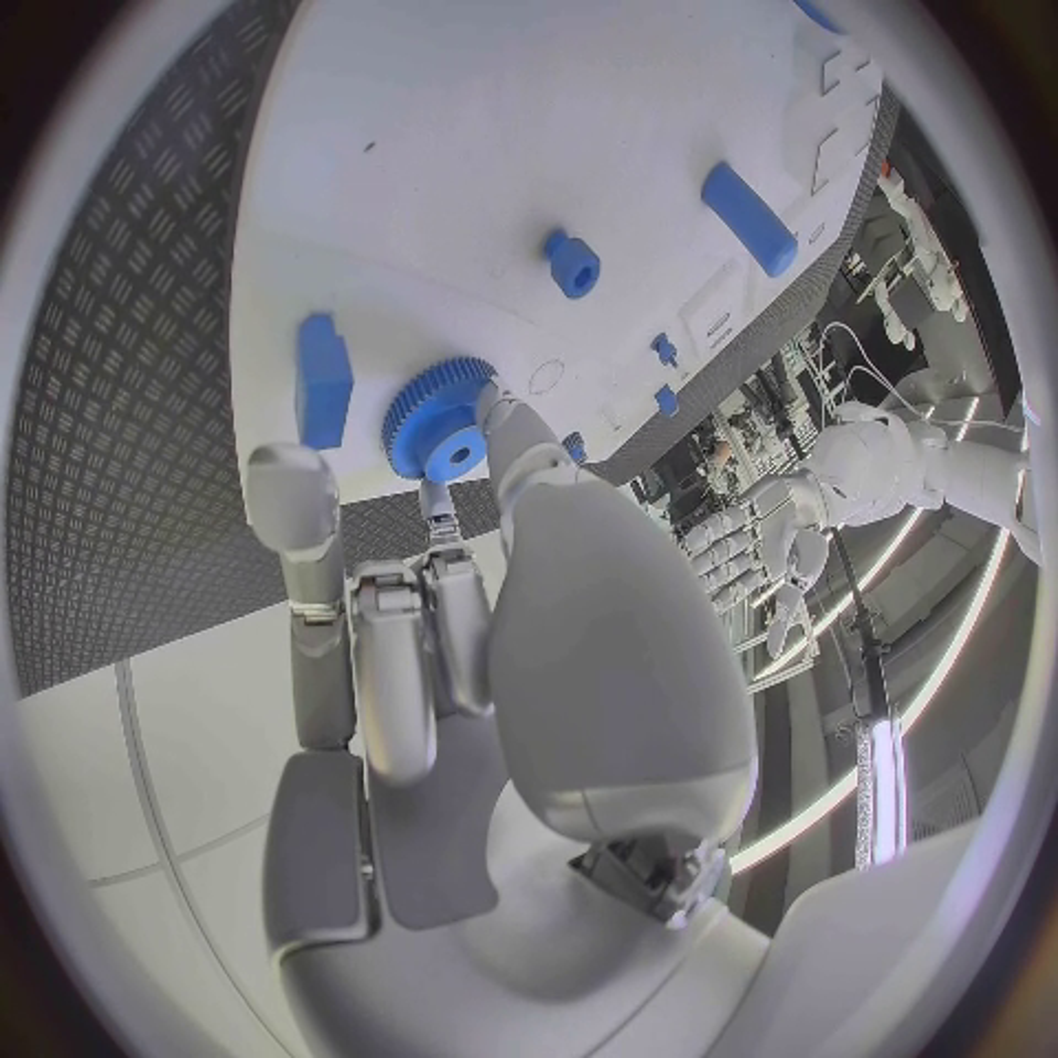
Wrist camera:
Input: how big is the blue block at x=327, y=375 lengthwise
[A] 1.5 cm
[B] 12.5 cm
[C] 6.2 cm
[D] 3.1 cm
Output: D
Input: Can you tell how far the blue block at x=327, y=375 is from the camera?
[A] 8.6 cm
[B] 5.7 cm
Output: B
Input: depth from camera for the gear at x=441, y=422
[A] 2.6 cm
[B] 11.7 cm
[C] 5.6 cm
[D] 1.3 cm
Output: B
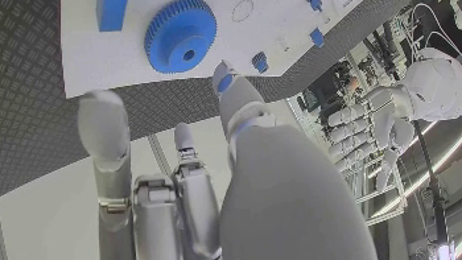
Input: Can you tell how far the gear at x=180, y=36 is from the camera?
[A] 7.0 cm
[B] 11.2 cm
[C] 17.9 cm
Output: B
